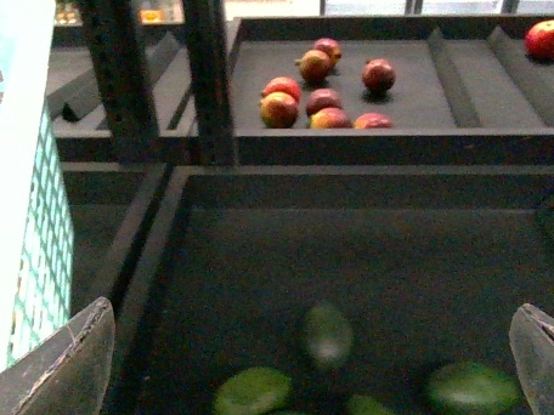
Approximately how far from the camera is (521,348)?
0.10 meters

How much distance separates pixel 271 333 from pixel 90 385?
52.4 cm

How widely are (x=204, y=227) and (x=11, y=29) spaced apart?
0.50 m

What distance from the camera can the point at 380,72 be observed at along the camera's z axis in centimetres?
110.2

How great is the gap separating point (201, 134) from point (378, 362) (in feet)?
1.41

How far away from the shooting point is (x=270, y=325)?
607 millimetres

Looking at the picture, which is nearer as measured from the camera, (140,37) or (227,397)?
(227,397)

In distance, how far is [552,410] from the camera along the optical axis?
0.09 m

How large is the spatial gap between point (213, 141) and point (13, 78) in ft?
1.72

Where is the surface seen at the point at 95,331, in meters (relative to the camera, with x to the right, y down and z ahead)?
(-0.034, 0.023, 0.088)

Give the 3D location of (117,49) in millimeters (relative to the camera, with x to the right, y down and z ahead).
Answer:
(-200, -198, 601)

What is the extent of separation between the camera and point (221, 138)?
30.19 inches

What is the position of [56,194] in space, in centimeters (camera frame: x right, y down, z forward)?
(-16.3, -0.9, 35.5)

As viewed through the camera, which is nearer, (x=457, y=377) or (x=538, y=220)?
(x=457, y=377)

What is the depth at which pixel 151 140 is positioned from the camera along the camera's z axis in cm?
75.7

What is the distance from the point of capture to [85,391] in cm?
8.5

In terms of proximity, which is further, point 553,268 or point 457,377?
point 553,268

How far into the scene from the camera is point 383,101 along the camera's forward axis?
109.9 centimetres

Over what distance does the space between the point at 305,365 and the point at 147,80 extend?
456 mm

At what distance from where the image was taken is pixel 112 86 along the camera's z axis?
2.147ft

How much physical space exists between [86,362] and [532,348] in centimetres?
8.3
